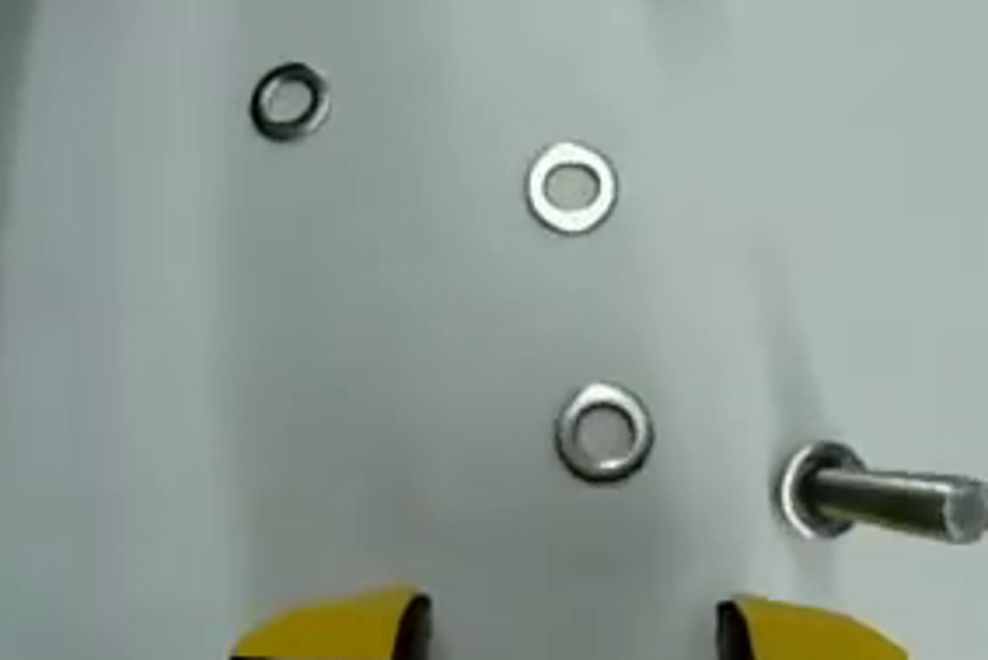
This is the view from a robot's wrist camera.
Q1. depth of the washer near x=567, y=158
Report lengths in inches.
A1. 6.1 in

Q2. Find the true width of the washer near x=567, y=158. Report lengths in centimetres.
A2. 1.8 cm

